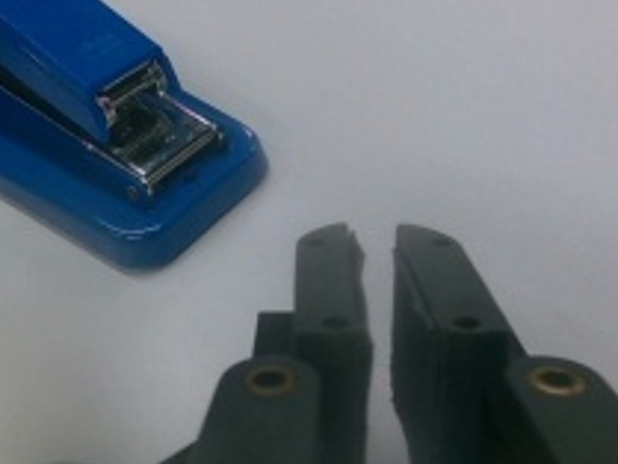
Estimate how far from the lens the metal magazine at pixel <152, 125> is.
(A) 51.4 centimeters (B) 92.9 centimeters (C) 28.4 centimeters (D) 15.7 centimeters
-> D
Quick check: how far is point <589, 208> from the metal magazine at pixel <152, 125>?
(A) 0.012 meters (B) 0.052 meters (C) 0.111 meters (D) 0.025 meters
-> C
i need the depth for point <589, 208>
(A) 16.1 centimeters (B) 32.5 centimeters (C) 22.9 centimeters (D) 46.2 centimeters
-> A
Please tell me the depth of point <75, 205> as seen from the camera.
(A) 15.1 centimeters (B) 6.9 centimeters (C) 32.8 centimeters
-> A
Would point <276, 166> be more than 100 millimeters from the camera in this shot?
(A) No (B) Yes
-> B
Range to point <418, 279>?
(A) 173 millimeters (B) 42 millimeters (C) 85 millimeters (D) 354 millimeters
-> C
